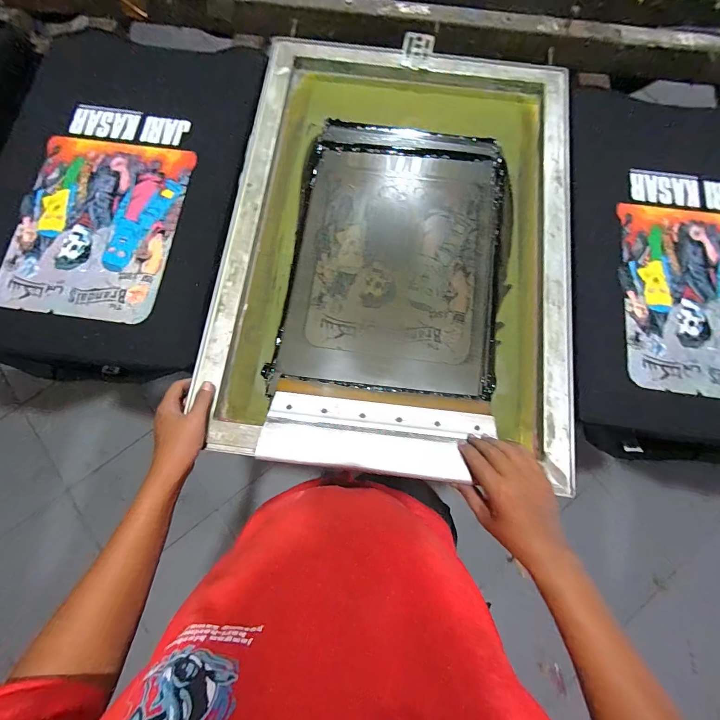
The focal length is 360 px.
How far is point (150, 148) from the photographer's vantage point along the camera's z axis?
614 mm

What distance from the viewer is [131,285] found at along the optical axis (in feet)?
1.82

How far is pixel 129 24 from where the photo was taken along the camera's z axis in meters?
0.67

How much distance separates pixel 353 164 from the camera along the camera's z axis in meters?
0.61

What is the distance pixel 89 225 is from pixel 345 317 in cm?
44.2

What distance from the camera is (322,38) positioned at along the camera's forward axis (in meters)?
0.66

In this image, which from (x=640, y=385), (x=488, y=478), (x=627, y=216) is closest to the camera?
(x=488, y=478)

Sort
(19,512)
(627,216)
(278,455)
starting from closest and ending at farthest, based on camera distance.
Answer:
(278,455), (627,216), (19,512)

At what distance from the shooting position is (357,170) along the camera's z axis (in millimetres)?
613

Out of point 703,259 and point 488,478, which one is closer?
point 488,478

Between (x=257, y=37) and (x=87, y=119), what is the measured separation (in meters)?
0.35

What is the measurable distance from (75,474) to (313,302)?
1.39 metres

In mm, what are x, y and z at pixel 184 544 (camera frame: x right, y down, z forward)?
(-586, 615, 1193)

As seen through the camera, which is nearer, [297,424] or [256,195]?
[297,424]

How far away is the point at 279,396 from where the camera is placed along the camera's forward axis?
1.615ft

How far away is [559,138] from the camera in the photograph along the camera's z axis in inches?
23.39

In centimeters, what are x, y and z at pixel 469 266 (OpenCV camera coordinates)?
(17.4, -14.8, 56.8)

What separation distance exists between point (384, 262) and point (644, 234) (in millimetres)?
432

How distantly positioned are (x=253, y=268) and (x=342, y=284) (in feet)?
0.47

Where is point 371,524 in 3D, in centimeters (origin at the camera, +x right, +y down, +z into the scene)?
(1.2, 16.9, 36.6)

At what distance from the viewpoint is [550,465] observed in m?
0.47

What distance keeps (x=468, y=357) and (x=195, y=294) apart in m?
0.47

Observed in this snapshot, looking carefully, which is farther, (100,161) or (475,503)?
(100,161)
